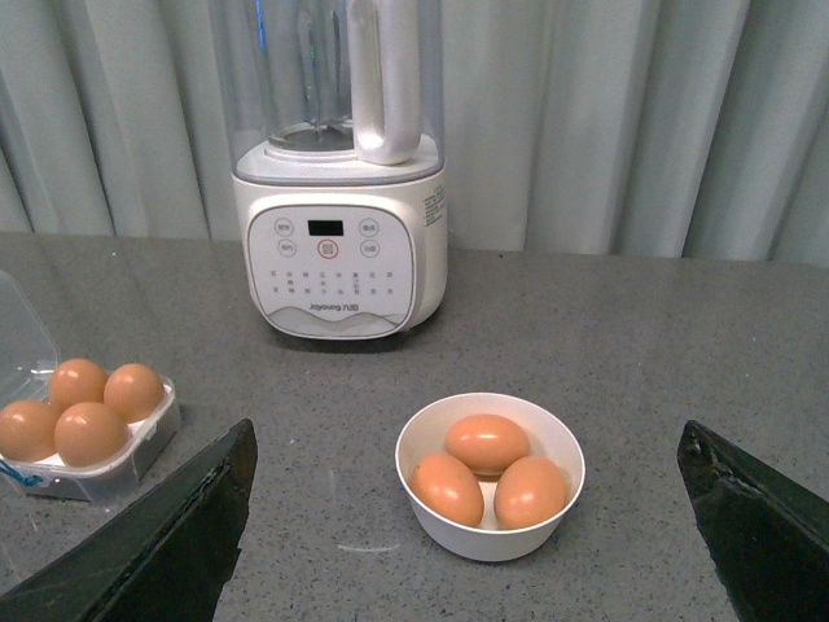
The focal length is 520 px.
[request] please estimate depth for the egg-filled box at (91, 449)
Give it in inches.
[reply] 13.4
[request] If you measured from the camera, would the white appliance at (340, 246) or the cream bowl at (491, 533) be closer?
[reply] cream bowl
